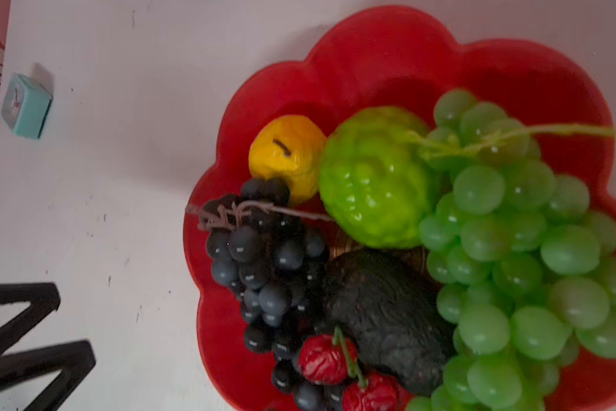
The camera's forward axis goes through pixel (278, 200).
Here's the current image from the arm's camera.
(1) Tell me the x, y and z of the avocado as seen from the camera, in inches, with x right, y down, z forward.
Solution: (2.4, 1.8, 8.1)
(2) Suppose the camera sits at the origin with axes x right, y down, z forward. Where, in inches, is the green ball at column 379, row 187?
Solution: (2.2, -0.4, 7.5)
